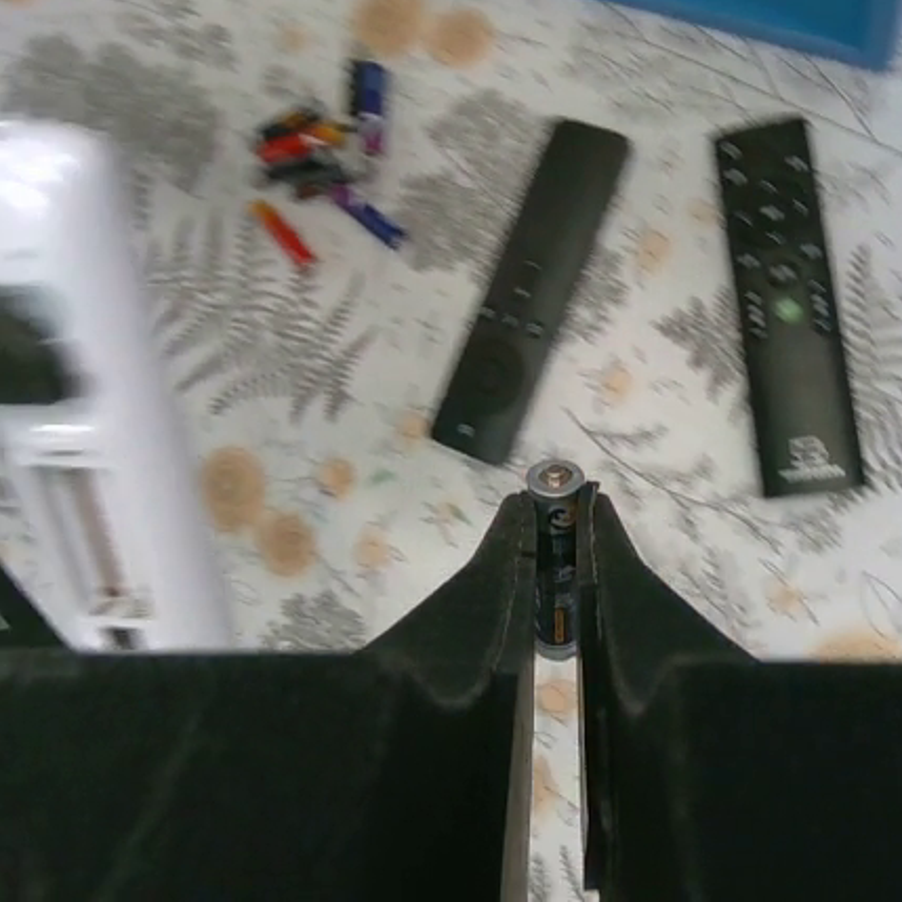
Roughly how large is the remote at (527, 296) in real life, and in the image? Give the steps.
Actual span ≈ 14.9 cm
Opposite edges: (464, 453), (596, 126)
Apparent span = √((596 − 464)² + (453 − 126)²) = 353 px
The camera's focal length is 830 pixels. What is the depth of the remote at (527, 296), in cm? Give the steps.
Depth = focal length × actual span ÷ apparent span = 830 × 14.9 ÷ 353 = 35.0 cm
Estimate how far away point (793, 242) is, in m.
0.321
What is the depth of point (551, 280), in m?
0.346
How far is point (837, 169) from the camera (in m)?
0.335
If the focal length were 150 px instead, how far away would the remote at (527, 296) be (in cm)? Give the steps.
Depth = focal length × actual span ÷ apparent span = 150 × 14.9 ÷ 353 = 6.3 cm
